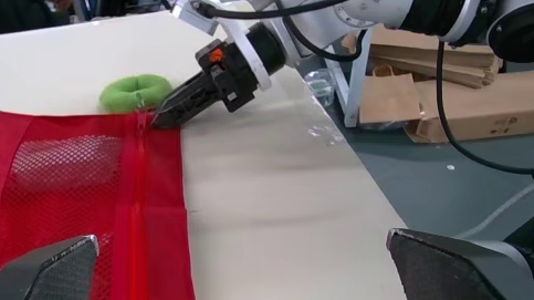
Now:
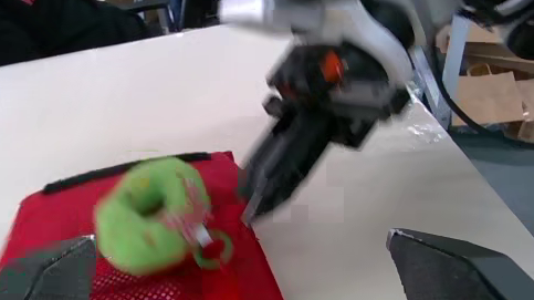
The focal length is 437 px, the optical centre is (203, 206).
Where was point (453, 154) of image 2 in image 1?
[347, 155]
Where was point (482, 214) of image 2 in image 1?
[371, 216]
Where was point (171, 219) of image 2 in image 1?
moved
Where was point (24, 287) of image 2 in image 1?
on the gripper
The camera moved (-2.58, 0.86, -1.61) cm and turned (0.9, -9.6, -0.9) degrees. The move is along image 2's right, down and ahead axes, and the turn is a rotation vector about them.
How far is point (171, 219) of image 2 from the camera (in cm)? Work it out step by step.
Match in image 1: it moved, so can't triangulate
Estimated depth ≈ 25.7 cm
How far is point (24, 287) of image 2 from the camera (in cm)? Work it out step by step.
Match in image 1: it moves with the camera, so can't triangulate
Estimated depth ≈ 7.1 cm
